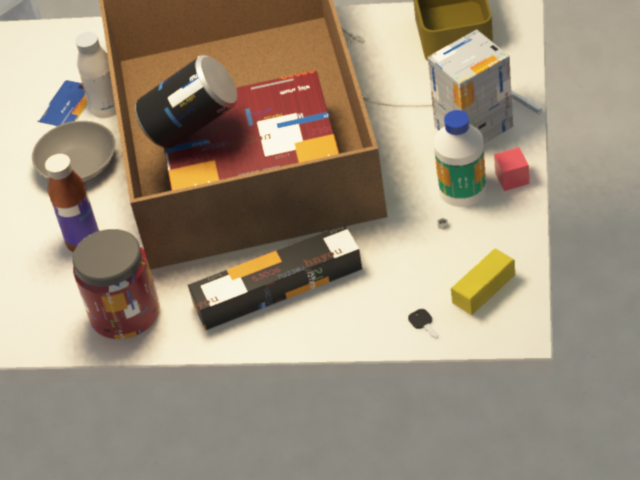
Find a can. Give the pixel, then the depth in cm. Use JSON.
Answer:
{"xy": [186, 102], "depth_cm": 204.4}

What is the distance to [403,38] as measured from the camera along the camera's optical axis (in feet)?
7.584

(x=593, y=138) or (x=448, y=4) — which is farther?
(x=593, y=138)

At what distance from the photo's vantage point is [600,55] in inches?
123.47

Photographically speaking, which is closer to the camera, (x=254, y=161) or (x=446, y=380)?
(x=254, y=161)

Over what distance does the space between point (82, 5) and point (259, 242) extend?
58.22 inches

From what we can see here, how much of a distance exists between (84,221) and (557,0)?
1.460m

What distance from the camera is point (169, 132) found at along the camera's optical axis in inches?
81.49

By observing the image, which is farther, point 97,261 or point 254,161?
point 254,161

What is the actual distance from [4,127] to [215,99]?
394 millimetres

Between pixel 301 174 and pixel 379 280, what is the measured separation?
157mm

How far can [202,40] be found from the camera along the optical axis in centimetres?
234.6

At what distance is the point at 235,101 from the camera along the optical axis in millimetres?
2068

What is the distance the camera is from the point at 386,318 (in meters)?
1.983

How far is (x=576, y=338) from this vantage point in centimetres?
270.0

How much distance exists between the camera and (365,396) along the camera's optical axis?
105.25 inches

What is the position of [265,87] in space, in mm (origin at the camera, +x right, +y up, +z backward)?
(-70, 195, -2165)

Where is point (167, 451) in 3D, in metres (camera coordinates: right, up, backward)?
(-0.239, -0.331, -2.648)
